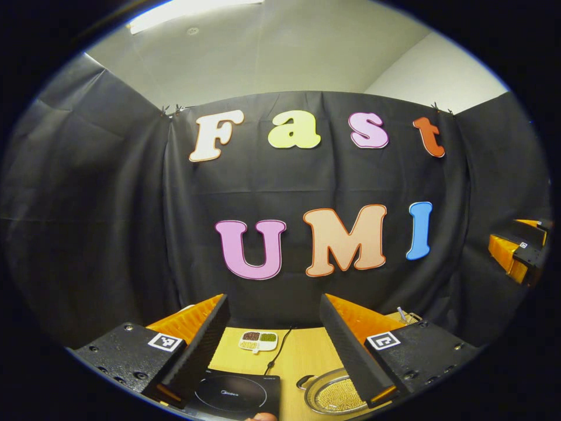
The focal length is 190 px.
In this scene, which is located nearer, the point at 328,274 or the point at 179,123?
the point at 328,274

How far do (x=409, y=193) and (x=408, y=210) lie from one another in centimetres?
9.8

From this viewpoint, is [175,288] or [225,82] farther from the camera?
[225,82]

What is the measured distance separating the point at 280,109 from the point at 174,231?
3.184ft

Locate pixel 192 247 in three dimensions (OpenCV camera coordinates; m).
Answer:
(-0.451, 0.216, 0.868)

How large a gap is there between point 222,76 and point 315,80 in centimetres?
142.0

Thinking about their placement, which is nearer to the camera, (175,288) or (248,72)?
(175,288)

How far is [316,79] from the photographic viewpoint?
222.4 cm

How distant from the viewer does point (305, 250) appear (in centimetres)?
80.8

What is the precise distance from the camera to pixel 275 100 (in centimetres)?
94.5

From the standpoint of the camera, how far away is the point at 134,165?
0.671m

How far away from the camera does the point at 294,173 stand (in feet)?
2.827

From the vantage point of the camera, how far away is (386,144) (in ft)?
2.740

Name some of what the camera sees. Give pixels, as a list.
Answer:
- black induction cooktop (237,396)
- short handle (303,381)
- pot (334,393)
- wooden table (304,354)

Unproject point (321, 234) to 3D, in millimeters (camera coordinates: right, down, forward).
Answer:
(180, 118, 803)

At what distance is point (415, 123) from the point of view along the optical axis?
32.71 inches

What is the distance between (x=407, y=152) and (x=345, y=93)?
560 mm

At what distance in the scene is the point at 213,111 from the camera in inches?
38.82
